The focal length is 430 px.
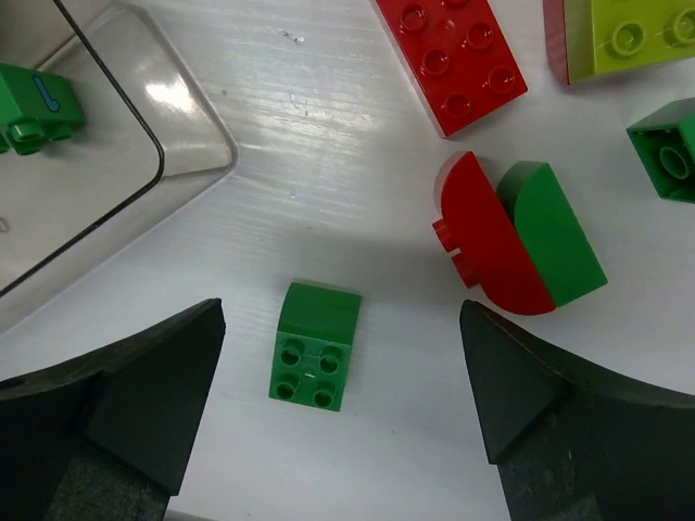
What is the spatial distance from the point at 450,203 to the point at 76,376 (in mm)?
114

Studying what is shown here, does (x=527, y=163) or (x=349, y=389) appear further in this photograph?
(x=349, y=389)

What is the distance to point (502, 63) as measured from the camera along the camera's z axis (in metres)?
0.143

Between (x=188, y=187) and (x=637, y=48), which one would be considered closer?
(x=637, y=48)

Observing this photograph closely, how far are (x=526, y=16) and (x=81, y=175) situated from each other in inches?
7.61

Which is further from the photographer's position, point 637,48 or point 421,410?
point 421,410

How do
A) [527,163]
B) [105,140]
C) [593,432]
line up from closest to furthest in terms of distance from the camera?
[593,432]
[527,163]
[105,140]

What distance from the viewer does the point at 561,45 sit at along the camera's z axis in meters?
0.144

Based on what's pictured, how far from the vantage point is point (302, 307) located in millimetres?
178

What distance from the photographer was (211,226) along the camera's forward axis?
18.6 centimetres

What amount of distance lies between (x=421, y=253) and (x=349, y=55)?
8.4 centimetres

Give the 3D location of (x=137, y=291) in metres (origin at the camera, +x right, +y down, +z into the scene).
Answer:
(-0.102, 0.016, 0.197)

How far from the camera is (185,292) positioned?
0.639ft

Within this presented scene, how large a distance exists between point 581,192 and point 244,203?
5.43 inches

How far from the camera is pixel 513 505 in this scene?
10.0cm

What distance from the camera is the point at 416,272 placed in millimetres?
182

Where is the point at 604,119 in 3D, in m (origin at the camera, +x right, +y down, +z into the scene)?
(0.095, -0.053, 0.161)

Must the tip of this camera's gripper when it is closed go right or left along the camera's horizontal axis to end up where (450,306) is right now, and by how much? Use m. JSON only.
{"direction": "right", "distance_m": 0.046}

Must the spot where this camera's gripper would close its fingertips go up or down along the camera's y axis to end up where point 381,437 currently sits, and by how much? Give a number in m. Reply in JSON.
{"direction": "down", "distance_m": 0.067}

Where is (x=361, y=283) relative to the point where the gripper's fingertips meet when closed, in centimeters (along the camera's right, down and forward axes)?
(0.8, -0.8, 3.7)

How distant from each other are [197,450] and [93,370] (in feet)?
0.500

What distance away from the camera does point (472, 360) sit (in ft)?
0.446

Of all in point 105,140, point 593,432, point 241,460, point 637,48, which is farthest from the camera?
point 241,460

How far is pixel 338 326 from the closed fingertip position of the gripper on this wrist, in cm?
2.6

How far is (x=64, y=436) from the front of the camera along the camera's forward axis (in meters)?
0.071

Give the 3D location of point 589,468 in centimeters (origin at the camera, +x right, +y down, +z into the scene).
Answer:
(3.7, 3.4, 6.7)

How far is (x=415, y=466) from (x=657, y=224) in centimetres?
15.1
